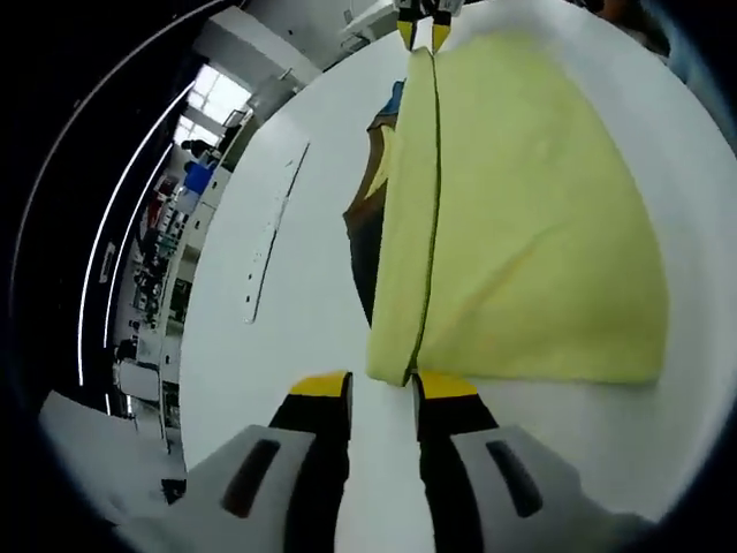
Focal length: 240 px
For the long white strip at (273, 230) and the white table at (288, 347), which is farther from the camera? the long white strip
If you stretched a string from the long white strip at (273, 230) straight to the white table at (288, 347), how long would it be in cm? A rough figure will do. ~17cm
Tell me the distance from the viewpoint to the yellow garment at (531, 218). (Unit: cm) A rough figure will do. ~12cm
Could you tell me how far apart the spot at (288, 165) and the yellow garment at (531, 218) really are in cm? A rough figure will do. ~38cm
Quick sanity check: the spot at (217, 104) more than 180cm out from the camera? Yes or no? yes
How far does the spot at (288, 165) lie from the point of view of this shot in cm? A rough figure will do. ~37cm
Which is closest to the camera between the spot at (245, 84) and the spot at (290, 293)? the spot at (290, 293)
distance camera the spot at (350, 220)
(Unit: cm) A rough figure will do. ~20cm
